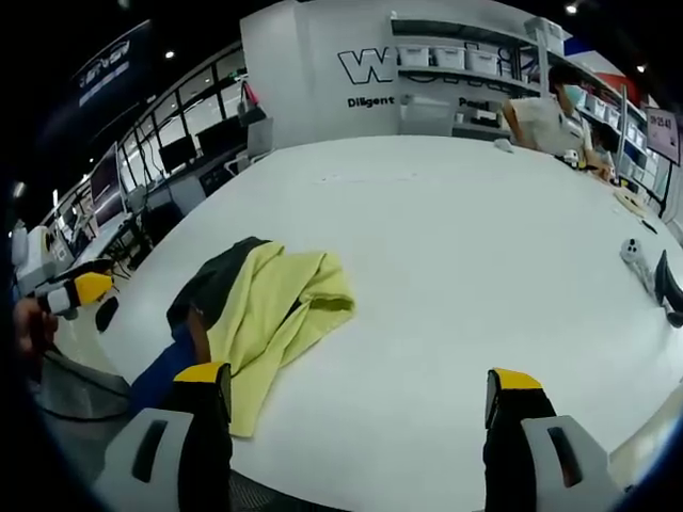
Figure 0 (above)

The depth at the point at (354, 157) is 694 mm.
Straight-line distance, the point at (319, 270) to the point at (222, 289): 123 mm.
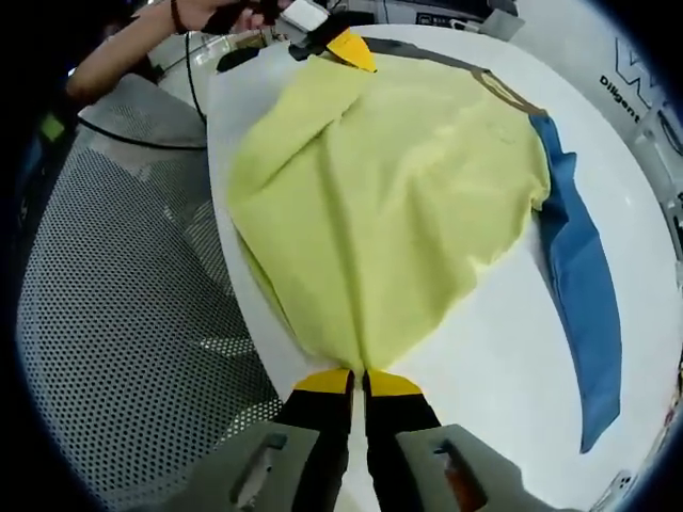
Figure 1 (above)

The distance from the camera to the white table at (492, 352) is 118 mm.
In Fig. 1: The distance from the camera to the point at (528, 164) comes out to 155 mm.
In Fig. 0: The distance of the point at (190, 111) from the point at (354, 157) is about 4356 mm.
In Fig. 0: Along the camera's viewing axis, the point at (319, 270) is 253 mm out.
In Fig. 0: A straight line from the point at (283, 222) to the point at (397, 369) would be 336 mm long.
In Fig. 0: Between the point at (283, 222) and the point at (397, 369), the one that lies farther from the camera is the point at (283, 222).
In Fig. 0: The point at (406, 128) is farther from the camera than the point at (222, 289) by 1410 mm.
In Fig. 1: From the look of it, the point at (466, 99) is 188 mm from the camera.
